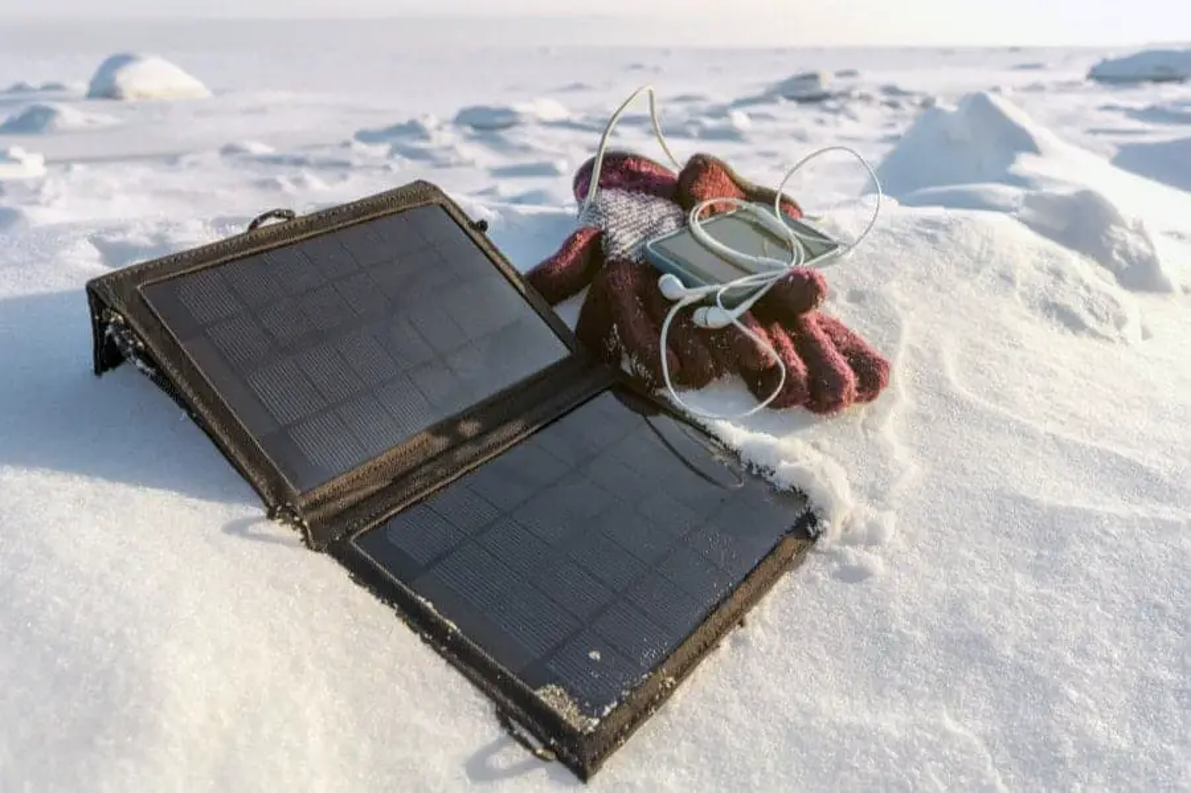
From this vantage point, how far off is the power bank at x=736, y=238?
68.2cm
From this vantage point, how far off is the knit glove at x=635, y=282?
63.8cm
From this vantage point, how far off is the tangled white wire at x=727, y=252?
65.2cm
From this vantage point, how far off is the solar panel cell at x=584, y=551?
50.1cm
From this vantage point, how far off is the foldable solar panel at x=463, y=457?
53.2cm
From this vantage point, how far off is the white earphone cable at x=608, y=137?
68.6cm
